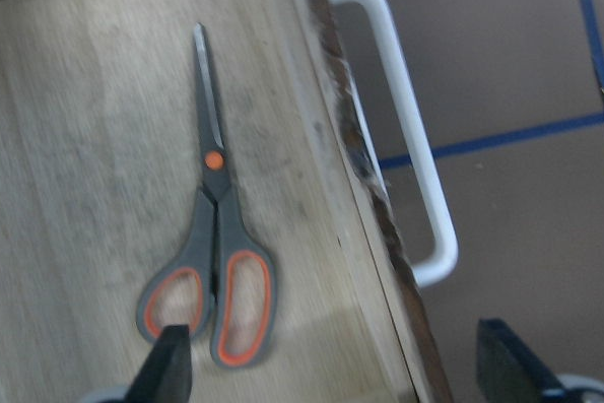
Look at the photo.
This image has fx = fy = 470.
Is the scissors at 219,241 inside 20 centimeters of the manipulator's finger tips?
yep
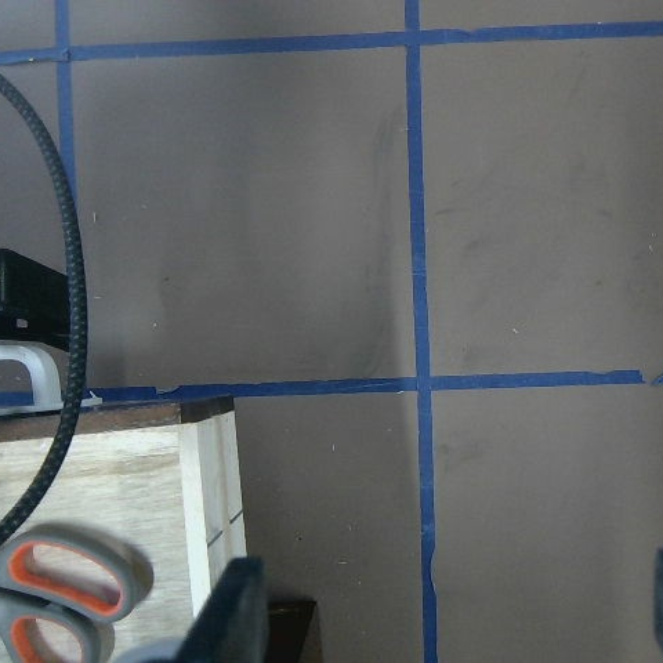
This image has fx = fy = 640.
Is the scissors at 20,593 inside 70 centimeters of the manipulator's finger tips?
yep
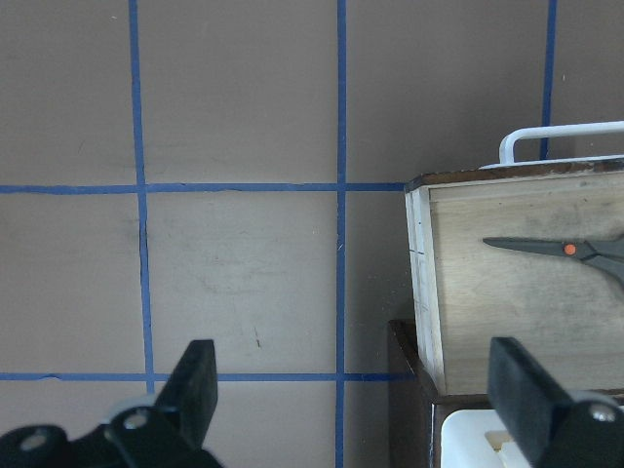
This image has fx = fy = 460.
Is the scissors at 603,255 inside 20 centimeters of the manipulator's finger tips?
nope
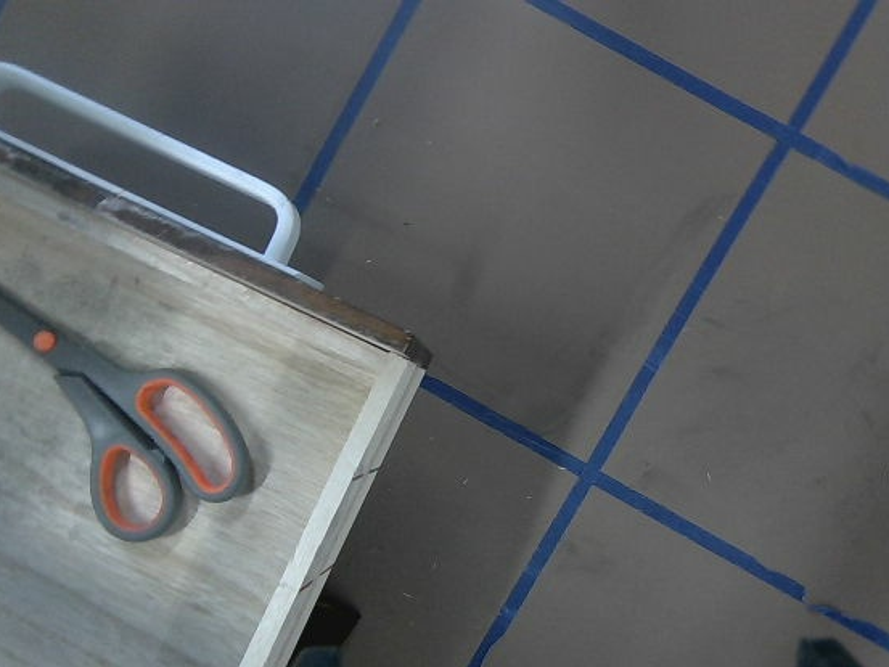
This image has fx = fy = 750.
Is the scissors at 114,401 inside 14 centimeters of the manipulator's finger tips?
nope
